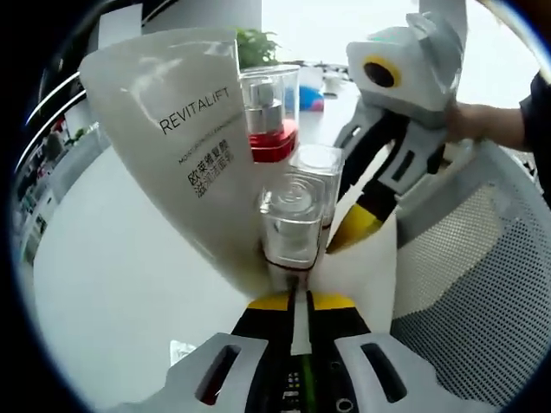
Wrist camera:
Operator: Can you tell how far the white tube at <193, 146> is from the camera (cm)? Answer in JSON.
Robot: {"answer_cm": 5}
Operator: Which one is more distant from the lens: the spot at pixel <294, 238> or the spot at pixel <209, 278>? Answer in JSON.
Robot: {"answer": "spot at pixel <209, 278>"}
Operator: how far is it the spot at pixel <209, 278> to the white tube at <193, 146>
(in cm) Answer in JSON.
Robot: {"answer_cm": 16}
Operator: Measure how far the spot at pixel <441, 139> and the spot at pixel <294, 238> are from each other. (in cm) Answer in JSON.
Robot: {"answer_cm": 12}
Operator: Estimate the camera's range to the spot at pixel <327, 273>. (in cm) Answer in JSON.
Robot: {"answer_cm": 17}
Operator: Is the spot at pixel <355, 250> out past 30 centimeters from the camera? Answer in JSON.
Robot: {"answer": false}
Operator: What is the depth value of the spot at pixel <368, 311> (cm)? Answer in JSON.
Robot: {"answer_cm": 13}
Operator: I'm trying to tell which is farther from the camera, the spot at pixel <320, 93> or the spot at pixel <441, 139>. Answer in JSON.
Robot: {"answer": "spot at pixel <320, 93>"}
